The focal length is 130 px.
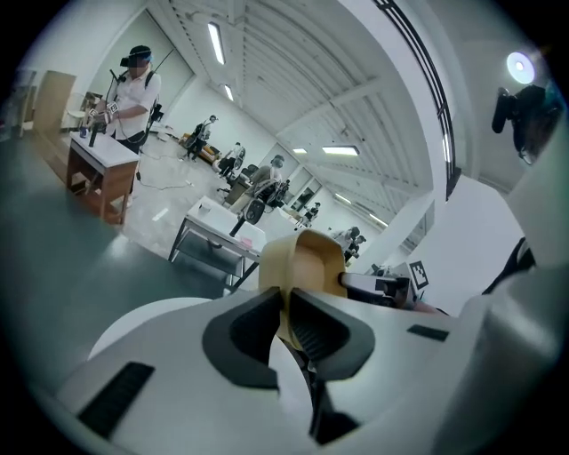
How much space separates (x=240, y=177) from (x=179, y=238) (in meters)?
2.27

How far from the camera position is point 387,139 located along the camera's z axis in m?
1.53

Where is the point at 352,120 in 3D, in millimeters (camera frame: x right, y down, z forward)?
(1155, -1777, 1766)

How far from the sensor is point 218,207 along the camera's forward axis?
3.635 ft

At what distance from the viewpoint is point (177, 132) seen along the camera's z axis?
11.549 ft

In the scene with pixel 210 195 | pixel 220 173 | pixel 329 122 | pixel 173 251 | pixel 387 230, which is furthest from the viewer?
pixel 220 173

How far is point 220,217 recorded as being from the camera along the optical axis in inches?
39.90

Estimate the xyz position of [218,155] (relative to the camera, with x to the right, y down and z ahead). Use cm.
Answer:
(-250.2, -271.7, 449.7)

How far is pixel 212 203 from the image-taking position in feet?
3.53

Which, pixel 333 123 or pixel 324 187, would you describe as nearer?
pixel 333 123

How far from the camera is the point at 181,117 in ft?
10.79

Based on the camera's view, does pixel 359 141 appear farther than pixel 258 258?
Yes

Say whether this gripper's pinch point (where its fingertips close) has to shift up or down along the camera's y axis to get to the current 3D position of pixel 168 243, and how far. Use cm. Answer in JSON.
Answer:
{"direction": "down", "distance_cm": 15.2}

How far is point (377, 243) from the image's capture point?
1587mm

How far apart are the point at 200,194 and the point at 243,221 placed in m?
2.34

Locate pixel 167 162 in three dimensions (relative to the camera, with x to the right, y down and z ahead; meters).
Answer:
(-2.832, -1.559, 2.486)

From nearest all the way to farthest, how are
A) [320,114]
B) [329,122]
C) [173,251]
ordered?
[173,251], [320,114], [329,122]

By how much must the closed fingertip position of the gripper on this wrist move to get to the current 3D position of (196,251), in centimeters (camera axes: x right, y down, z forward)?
(-73.2, 16.5, 88.8)

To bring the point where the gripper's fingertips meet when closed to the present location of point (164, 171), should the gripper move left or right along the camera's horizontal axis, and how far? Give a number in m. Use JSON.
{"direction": "left", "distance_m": 2.491}

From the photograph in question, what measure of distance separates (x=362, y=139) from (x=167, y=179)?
378.1cm

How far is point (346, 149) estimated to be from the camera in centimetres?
218.7

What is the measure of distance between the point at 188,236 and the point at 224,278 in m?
0.55

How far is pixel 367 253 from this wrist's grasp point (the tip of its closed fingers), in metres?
1.91

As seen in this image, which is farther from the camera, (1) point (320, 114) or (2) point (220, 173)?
(2) point (220, 173)

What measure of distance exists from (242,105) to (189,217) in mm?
5359

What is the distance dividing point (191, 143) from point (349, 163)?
4.58m

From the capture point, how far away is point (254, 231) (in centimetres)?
125.4
